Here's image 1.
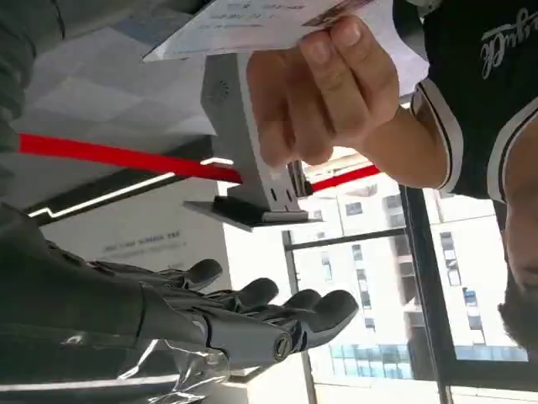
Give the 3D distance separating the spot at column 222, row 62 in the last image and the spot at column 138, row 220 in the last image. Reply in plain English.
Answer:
Close to 2.83 metres.
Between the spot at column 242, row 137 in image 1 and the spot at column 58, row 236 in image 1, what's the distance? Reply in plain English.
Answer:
3.78 metres or so.
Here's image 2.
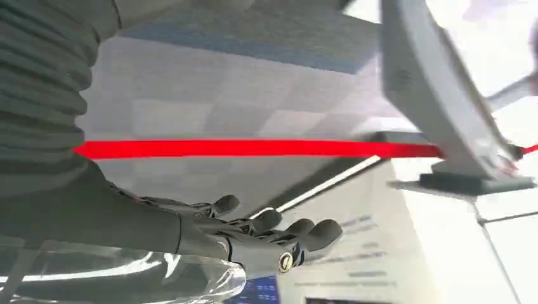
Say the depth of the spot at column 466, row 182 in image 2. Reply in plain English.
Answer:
Estimated at 0.85 metres.
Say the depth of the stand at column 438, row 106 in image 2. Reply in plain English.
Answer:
Roughly 0.99 metres.
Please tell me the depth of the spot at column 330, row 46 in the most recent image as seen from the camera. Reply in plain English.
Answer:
1.66 metres, roughly.
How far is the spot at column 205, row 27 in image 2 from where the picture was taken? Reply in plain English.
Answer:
1.37 metres or so.
